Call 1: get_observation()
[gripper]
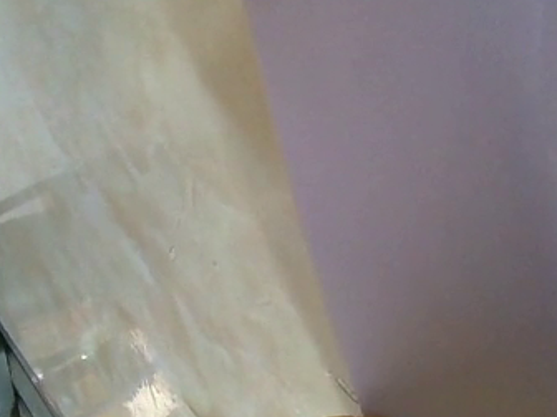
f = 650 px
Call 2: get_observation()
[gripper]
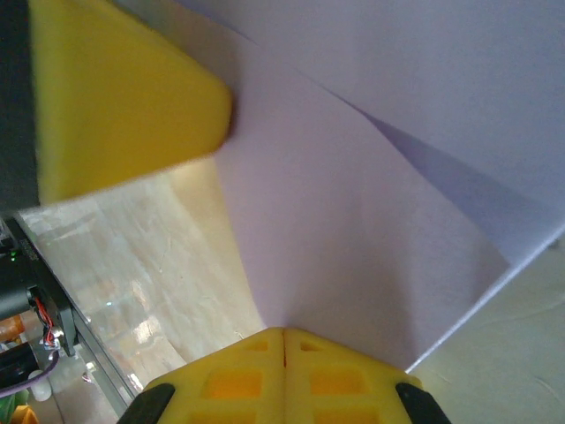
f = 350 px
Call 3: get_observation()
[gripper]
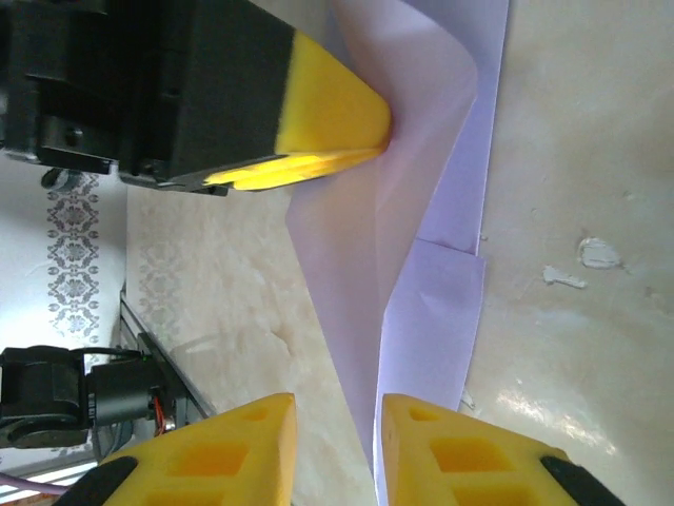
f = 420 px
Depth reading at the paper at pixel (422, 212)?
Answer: 137 mm
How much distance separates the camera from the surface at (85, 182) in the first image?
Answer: 162 mm
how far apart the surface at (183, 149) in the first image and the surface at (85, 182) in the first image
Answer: 55 mm
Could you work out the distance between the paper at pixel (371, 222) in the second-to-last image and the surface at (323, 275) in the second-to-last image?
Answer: 19 mm
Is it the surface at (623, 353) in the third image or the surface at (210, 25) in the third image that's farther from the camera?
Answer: the surface at (210, 25) in the third image
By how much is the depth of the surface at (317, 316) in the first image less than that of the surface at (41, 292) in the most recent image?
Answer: 548 mm
